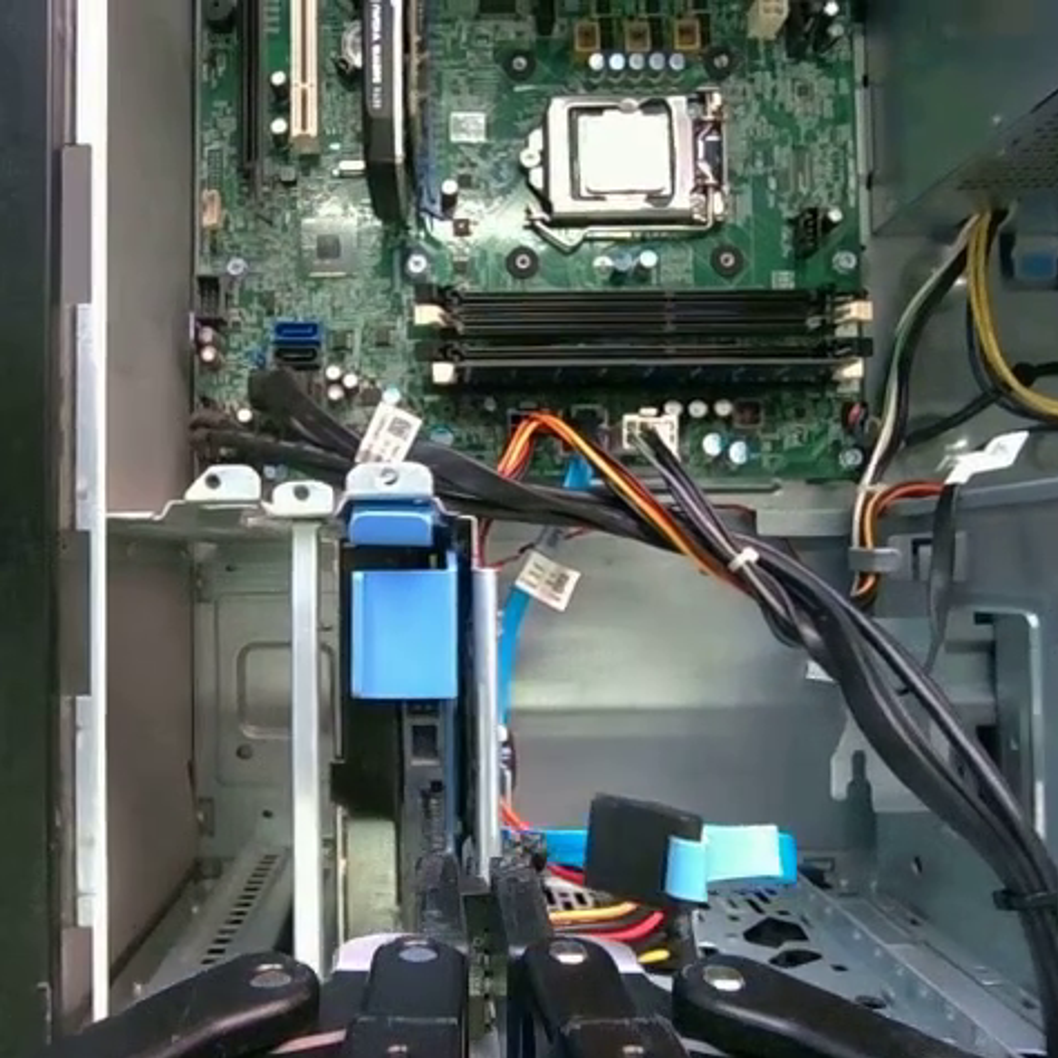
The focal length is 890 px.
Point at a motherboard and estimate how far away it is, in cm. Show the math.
Pixel: (483, 213)
Edges: (197, 243), (860, 243)
Size in pixels = 860 - 197 = 663 px
Physical size ≈ 24.4 cm
Distance = focal length × physical size / size in pixels = 890 × 24.4 / 663 = 32.8 cm
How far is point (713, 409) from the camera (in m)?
0.319
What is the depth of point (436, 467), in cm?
25.1
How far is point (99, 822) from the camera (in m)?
0.169
